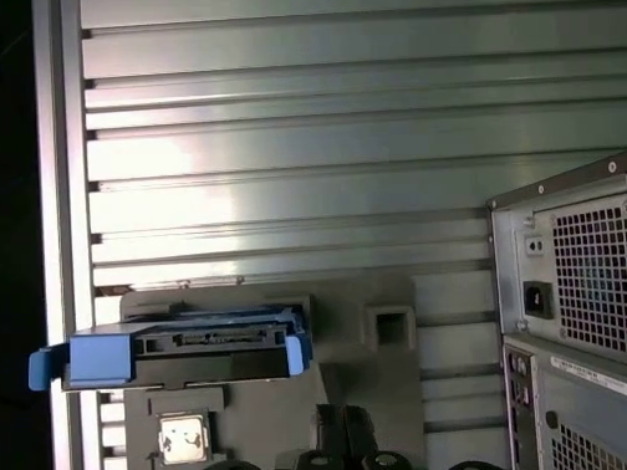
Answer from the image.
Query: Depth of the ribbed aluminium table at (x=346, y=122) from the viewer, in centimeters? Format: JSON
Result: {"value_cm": 38.1}
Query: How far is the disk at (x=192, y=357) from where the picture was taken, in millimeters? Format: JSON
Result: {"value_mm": 213}
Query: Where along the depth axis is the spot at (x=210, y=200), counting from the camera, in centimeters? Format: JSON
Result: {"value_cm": 37.5}
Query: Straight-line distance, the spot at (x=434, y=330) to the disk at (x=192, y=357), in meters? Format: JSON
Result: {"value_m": 0.216}
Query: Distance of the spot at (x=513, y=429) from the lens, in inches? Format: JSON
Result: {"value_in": 13.8}
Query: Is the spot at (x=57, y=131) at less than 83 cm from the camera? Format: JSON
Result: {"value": true}
